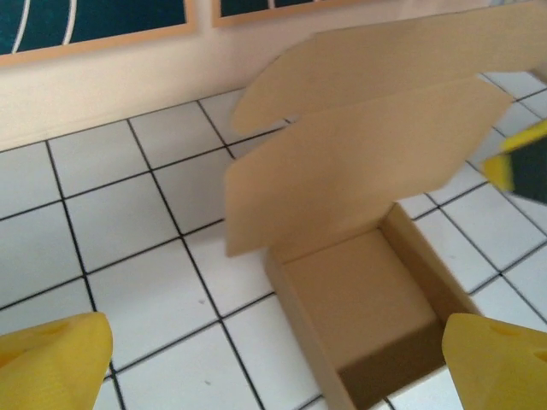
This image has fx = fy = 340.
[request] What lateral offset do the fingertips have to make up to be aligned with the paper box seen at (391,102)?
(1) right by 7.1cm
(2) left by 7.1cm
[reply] 1
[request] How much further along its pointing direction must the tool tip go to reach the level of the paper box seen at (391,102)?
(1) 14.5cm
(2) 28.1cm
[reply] 1
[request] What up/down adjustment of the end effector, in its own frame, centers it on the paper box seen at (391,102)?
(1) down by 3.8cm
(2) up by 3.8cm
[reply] 2
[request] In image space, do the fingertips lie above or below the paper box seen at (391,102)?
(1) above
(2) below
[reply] 2
